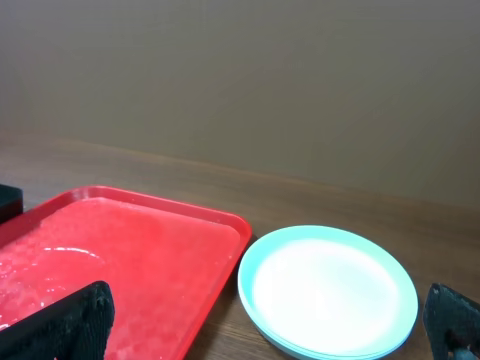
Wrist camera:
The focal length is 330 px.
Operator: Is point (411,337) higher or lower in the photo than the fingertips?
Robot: lower
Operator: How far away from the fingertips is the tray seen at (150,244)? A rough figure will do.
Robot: ~35 cm
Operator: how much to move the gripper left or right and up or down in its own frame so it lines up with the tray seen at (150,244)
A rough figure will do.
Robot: left by 15 cm, down by 17 cm
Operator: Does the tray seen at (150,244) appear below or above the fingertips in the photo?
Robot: above
